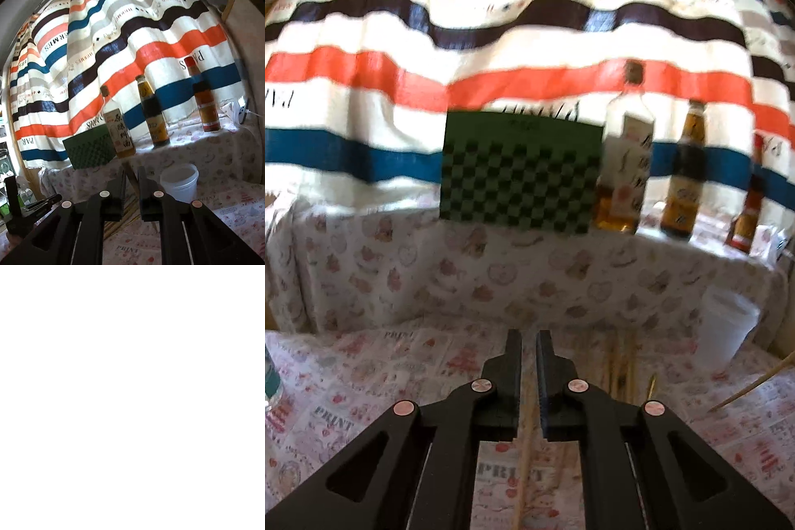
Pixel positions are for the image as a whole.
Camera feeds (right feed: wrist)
How much is the distance from point column 395, row 101 to the chopstick seen at column 524, row 440?
Answer: 16.9 inches
I need to know if the printed tablecloth seen at column 363, row 387 is closer than 20 inches to the camera.
Answer: yes
How far does the camera sit from the chopstick seen at column 524, row 440?
Answer: 7.0 inches
Compute the depth of point column 419, row 343 in camera coordinates.
Answer: 11.0 inches
